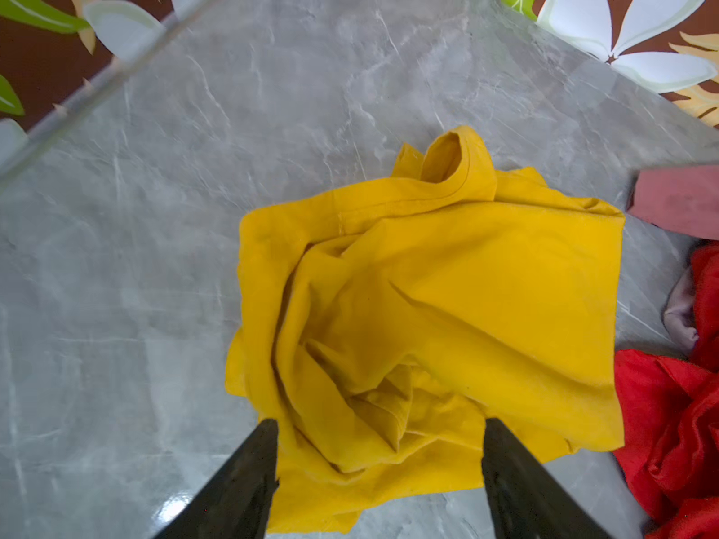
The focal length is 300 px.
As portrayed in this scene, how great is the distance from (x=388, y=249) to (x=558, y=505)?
0.15 m

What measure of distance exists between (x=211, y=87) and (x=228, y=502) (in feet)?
1.06

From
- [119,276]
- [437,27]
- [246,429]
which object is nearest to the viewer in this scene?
[246,429]

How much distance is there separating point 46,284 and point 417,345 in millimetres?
261

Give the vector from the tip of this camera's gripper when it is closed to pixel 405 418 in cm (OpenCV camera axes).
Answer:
(2.1, 3.0, 7.9)

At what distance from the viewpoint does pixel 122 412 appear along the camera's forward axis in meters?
0.21

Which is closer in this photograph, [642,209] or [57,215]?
[57,215]

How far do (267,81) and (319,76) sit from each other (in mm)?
52

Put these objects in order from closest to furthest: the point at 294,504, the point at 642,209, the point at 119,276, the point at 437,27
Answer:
the point at 294,504 → the point at 119,276 → the point at 642,209 → the point at 437,27

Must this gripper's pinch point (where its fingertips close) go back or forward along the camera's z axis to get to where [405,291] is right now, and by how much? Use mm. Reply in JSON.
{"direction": "forward", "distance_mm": 94}

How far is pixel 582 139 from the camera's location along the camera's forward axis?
326mm

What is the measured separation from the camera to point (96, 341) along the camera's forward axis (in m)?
0.22

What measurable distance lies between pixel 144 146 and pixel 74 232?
0.269 feet

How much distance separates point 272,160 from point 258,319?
0.516ft

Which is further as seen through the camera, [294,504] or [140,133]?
[140,133]

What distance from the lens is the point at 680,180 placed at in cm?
29.5

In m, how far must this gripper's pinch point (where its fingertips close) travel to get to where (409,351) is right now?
0.08

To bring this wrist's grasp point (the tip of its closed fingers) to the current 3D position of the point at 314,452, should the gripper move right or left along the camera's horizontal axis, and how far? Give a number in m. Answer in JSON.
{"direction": "left", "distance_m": 0.030}

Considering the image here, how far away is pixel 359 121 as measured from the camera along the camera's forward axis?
298 millimetres

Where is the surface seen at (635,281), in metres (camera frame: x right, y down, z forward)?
(0.274, 0.012, 0.280)

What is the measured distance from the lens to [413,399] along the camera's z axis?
18.8cm

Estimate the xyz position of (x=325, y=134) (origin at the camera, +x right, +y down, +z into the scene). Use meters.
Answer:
(-0.032, -0.120, 0.289)

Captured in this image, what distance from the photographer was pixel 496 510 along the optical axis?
83 mm

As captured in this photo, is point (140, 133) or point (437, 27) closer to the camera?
point (140, 133)

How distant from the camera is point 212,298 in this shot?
236mm

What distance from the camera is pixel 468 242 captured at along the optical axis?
0.688 ft

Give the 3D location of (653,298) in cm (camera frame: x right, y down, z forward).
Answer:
(29.0, 2.6, 27.7)
